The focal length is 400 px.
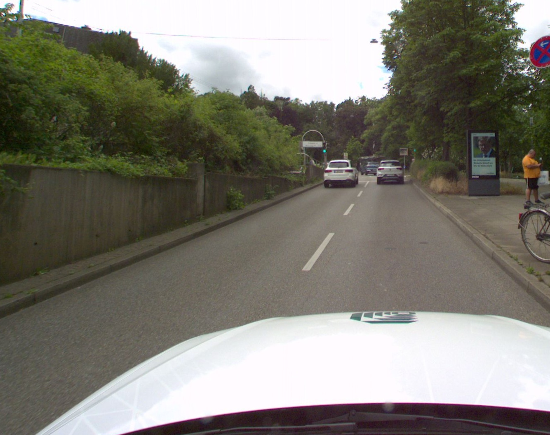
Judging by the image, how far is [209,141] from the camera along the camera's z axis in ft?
41.8

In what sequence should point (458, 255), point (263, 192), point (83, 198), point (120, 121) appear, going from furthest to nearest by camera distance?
1. point (263, 192)
2. point (120, 121)
3. point (83, 198)
4. point (458, 255)

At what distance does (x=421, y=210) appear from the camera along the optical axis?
11943 mm

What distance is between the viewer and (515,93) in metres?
14.2

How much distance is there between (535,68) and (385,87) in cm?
1950

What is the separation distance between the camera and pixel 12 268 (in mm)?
5882

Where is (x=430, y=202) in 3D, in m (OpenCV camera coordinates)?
(5.69, -0.44, 13.89)

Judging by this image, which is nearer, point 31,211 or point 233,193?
point 31,211

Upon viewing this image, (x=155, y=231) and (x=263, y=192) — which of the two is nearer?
(x=155, y=231)

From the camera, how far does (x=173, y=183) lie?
9.30 meters

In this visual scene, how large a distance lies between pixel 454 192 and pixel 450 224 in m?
7.01

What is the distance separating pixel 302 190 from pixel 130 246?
12999 millimetres

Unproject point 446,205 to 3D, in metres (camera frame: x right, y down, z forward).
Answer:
(5.28, -0.29, 11.58)

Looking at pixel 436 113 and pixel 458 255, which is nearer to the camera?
pixel 458 255

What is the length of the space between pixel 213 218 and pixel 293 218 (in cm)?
212

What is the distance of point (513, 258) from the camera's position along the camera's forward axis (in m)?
5.16

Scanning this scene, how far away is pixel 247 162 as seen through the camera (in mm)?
17140

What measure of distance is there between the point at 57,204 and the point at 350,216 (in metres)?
7.12

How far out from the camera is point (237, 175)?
47.4ft

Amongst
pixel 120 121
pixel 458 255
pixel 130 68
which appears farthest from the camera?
pixel 130 68

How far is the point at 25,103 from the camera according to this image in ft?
22.5

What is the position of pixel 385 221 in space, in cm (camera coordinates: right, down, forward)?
(289, 13, 1017)

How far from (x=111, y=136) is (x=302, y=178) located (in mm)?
13858
